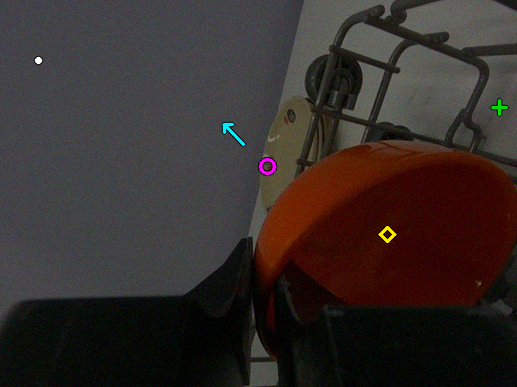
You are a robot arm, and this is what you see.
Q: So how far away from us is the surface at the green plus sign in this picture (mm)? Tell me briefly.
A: Depth: 167 millimetres.
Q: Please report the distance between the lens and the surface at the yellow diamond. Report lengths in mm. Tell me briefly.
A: 159 millimetres.
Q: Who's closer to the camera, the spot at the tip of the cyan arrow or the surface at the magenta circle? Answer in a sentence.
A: That would be the surface at the magenta circle.
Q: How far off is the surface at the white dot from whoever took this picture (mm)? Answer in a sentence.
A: I'd say 444 millimetres.
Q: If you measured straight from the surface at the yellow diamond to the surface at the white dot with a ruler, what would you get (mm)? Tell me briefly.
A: Just about 523 millimetres.
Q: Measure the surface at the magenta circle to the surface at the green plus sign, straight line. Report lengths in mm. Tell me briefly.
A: About 302 millimetres, straight-line.
